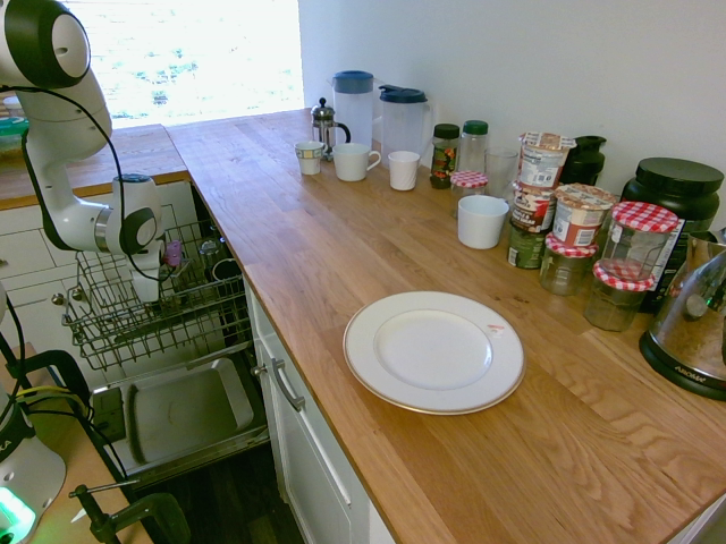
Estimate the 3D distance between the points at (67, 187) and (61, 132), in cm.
17.6
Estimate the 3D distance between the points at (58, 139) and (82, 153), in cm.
3.5
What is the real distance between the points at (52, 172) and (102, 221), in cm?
11.3
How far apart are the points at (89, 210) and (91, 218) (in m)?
0.019
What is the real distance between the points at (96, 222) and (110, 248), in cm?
5.4
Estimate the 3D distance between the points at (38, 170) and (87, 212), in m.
0.109
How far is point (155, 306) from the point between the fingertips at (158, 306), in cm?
1.2
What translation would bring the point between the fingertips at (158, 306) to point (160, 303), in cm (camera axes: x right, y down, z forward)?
1.3, -1.0, -1.6
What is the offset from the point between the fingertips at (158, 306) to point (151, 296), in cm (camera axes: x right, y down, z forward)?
4.9, -3.3, -13.6
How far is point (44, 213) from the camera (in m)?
0.789
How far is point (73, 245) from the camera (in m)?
0.824
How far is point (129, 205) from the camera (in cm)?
83.9
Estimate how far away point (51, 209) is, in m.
0.783
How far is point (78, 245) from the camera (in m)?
0.824
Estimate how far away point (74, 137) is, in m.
0.662
